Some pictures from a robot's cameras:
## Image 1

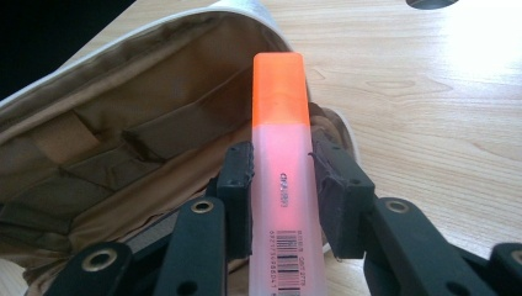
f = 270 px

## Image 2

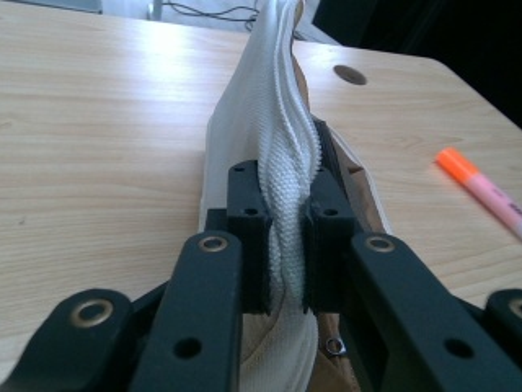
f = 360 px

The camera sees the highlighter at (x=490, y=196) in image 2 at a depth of 35.3 cm.
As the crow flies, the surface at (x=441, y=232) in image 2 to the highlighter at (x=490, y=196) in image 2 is 8.6 cm.
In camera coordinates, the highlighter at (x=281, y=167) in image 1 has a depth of 8.4 cm.
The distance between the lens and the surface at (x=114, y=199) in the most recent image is 23.5 cm.
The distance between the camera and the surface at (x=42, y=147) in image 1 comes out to 14.2 cm.
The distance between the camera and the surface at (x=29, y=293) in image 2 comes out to 18.1 cm.
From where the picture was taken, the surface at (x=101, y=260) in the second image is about 20.4 cm away.
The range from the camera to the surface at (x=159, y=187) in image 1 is 21.5 cm.
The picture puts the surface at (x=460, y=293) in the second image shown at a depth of 27.0 cm.
